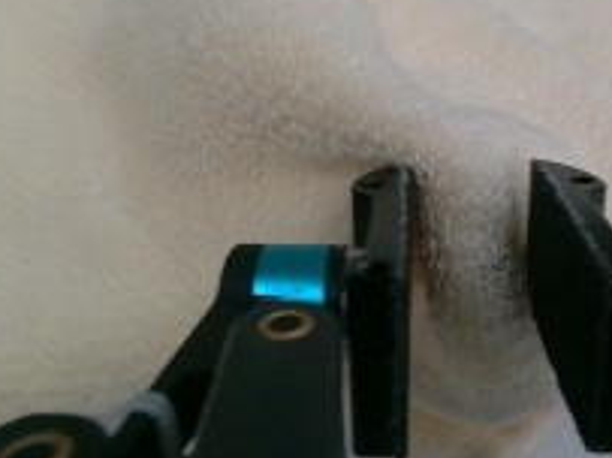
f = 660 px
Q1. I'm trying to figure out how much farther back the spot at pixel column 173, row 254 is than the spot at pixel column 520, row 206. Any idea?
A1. About 1.3 inches

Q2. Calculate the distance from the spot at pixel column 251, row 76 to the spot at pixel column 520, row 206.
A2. About 2.1 inches

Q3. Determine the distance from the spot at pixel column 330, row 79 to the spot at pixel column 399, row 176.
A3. About 1.1 inches

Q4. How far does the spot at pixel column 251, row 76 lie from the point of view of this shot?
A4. About 4.8 inches

